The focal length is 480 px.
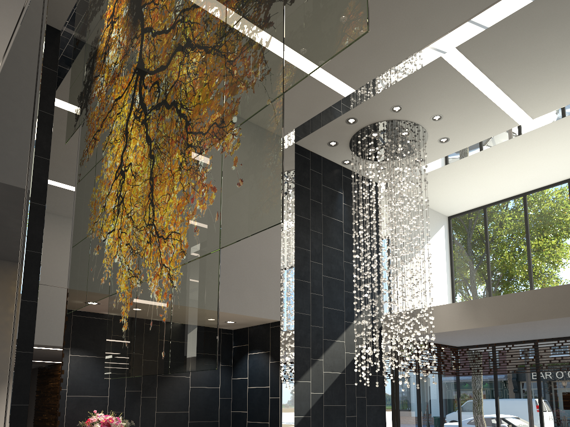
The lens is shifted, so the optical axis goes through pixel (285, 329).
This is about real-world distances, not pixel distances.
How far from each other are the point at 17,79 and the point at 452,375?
10640 mm

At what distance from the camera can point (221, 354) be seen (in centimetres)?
831

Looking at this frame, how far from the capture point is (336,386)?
325 inches

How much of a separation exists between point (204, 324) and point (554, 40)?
6.25 meters

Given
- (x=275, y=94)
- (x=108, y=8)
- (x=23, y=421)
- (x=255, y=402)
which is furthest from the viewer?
(x=255, y=402)

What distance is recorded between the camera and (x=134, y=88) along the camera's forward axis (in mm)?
3317

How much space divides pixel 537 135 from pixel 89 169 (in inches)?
289

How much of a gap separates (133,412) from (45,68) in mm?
4606

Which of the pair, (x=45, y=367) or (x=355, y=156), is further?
(x=355, y=156)

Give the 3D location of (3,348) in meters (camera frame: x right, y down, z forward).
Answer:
(-0.69, 0.05, 1.18)

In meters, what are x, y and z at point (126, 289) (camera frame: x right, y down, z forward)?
(-1.00, -0.25, 3.05)

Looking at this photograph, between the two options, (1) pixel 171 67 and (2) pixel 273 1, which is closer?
(2) pixel 273 1

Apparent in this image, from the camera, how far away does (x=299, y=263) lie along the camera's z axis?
8001 mm

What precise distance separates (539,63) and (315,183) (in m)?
3.67

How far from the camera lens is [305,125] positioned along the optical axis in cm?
773

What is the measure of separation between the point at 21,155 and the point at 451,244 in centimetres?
1116

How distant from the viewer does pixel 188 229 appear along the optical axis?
2.51 metres

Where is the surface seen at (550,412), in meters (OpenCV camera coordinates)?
(5.16, 1.62, 9.32)

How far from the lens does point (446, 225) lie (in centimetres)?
1137

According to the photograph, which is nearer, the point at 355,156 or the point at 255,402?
the point at 255,402

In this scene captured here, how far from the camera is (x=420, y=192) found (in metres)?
7.79

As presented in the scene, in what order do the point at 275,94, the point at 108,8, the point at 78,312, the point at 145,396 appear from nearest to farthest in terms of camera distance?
the point at 275,94 < the point at 108,8 < the point at 78,312 < the point at 145,396

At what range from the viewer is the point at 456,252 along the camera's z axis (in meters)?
11.2
